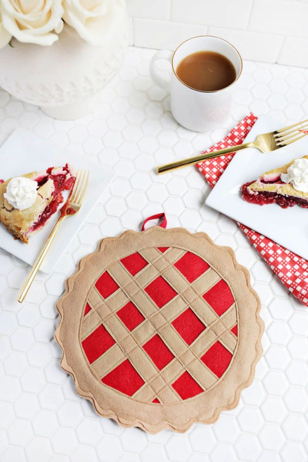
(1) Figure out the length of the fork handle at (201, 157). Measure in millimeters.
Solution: 122 mm
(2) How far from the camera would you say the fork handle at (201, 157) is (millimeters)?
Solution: 758 mm
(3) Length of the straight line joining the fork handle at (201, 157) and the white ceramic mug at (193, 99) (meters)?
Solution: 0.073 m
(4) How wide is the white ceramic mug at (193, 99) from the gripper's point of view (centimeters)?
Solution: 9.5 cm
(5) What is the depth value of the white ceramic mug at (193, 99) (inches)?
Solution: 28.6 in
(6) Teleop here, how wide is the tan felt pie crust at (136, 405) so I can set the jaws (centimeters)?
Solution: 22.7 cm
